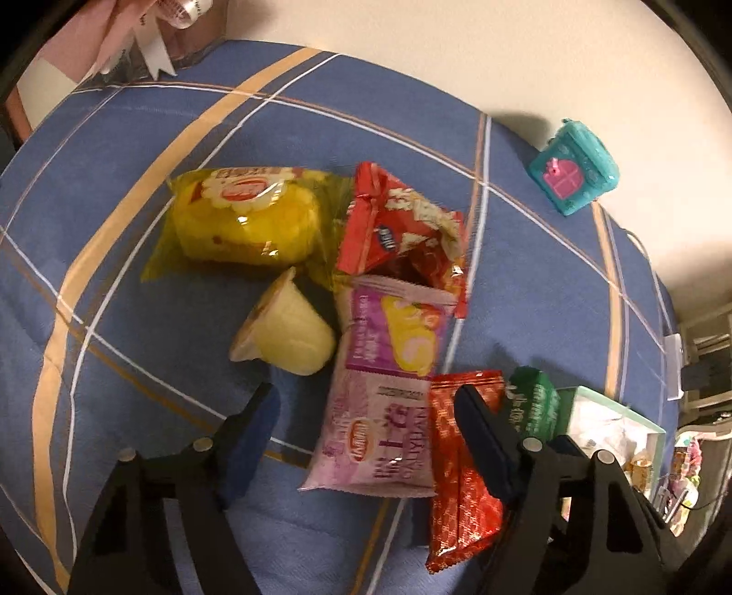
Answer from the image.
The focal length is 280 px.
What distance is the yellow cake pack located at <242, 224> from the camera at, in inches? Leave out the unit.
4.4
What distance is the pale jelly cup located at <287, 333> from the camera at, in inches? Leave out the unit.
4.2
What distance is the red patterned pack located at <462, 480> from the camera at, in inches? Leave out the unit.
5.1
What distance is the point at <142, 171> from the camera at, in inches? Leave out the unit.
5.5
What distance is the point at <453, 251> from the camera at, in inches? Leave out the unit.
5.5
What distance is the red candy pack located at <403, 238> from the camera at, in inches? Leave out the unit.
4.9
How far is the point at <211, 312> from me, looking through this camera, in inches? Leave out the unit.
5.2
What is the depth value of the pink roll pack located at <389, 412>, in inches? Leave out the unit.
4.4
